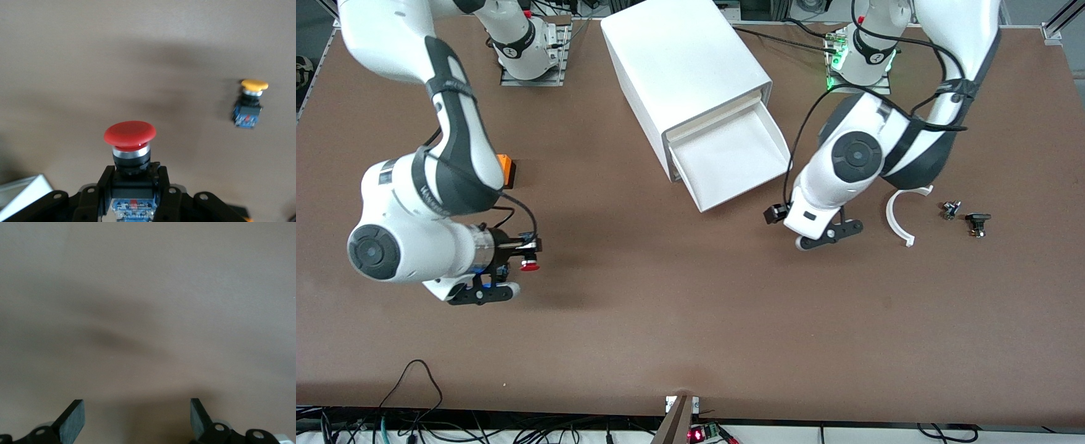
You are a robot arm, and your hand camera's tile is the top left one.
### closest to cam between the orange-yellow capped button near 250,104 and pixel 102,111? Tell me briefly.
It looks like the orange-yellow capped button near 250,104 is nearer.

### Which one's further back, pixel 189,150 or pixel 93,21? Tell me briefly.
It would be pixel 189,150.

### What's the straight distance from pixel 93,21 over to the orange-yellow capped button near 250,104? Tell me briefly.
That's roughly 30.0 cm.

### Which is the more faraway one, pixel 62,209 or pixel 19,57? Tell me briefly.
Pixel 19,57 is further.

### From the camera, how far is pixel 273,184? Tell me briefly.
About 37.7 cm from the camera.

